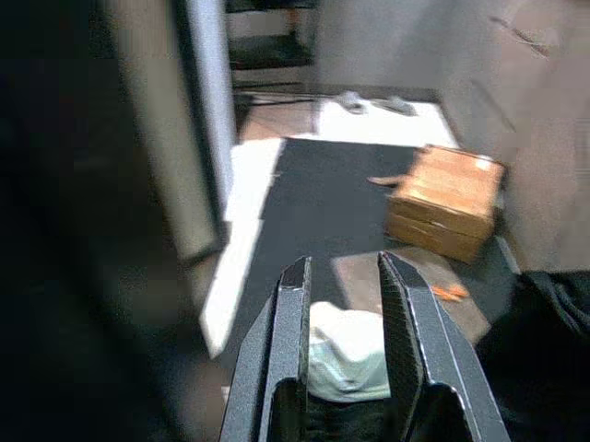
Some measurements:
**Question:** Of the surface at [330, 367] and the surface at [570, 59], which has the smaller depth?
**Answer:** Of the surface at [330, 367] and the surface at [570, 59], the lower depth value goes to the surface at [330, 367].

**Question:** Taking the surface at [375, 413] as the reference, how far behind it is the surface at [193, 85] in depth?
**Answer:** Subtracting the depth of the surface at [375, 413] from that of the surface at [193, 85] gives 52.1 cm.

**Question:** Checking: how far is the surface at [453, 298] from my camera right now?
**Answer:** The surface at [453, 298] lies at roughly 110.0 cm from the camera.

